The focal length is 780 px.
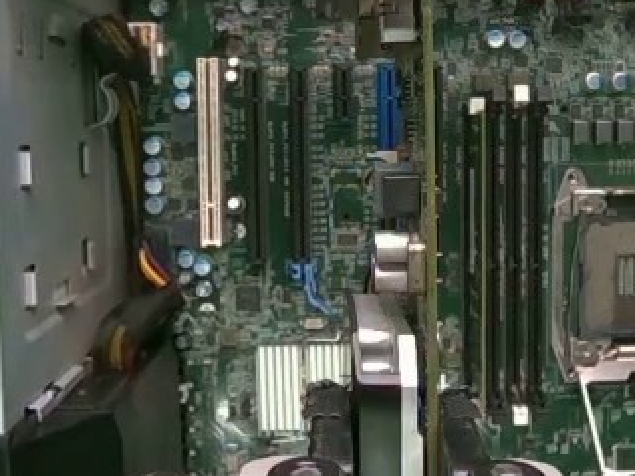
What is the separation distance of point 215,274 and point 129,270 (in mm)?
40

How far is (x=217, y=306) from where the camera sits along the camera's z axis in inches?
14.76

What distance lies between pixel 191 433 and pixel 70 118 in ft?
0.551

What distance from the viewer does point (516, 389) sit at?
376 mm

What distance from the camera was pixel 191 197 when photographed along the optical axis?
36.8cm

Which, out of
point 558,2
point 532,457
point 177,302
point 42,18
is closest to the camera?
point 42,18

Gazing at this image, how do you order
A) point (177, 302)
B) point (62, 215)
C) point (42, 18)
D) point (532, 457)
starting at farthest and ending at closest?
1. point (532, 457)
2. point (177, 302)
3. point (62, 215)
4. point (42, 18)

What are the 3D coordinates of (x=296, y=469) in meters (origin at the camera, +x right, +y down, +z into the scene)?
(-0.003, 0.033, 0.116)

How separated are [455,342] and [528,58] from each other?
139 millimetres

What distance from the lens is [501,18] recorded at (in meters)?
0.355

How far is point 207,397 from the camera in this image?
38.0 cm

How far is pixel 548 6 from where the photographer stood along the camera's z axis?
35.3 centimetres

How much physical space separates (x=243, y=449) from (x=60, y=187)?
6.51 inches

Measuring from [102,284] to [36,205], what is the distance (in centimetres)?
7.9

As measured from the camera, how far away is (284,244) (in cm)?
37.1

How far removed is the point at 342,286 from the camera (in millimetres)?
373

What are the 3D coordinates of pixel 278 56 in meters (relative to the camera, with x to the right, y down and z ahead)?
(-0.018, -0.085, 0.360)

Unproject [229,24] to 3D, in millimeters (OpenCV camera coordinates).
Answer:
(-41, -99, 358)

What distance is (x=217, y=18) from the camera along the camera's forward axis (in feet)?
1.174

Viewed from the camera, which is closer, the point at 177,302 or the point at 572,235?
the point at 177,302

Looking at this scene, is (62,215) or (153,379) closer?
(62,215)

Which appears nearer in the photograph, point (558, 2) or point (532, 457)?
point (558, 2)

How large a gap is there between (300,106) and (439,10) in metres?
0.079
